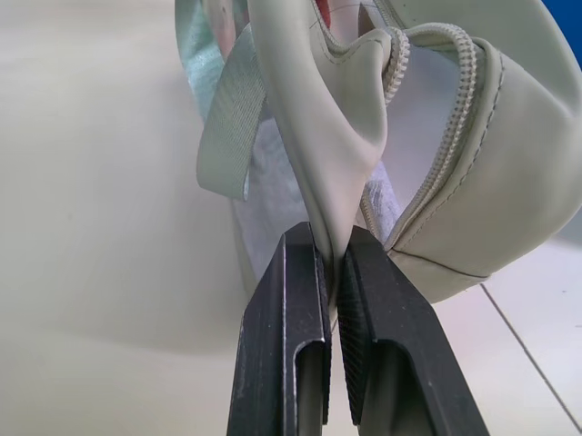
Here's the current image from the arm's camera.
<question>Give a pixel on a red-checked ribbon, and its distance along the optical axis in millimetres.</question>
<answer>I'd need a view that shows the red-checked ribbon, and this one doesn't.</answer>
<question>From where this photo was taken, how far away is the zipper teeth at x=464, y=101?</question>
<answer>Roughly 77 mm</answer>
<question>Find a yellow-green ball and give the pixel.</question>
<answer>The camera can't see the yellow-green ball from here.</answer>
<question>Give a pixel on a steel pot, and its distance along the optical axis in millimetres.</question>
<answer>I can't find the steel pot in this picture.</answer>
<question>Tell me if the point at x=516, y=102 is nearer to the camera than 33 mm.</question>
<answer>No</answer>
